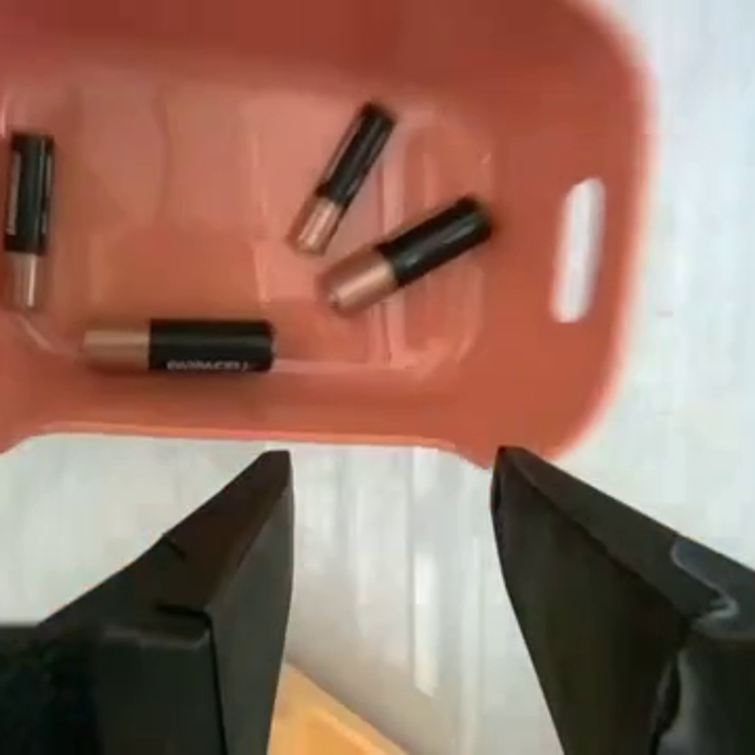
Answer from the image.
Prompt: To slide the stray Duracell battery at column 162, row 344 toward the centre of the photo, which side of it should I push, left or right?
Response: Left

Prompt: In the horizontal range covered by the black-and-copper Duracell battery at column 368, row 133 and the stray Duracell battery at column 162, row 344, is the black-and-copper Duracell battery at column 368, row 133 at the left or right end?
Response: Right

